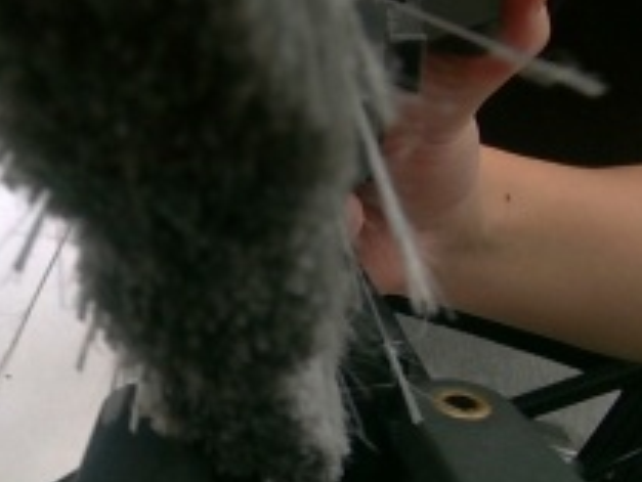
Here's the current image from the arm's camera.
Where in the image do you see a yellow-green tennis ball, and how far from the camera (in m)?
Not found.
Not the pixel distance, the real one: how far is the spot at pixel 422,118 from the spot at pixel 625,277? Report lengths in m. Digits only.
0.153
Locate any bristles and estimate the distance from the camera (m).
195,155, 0.052m
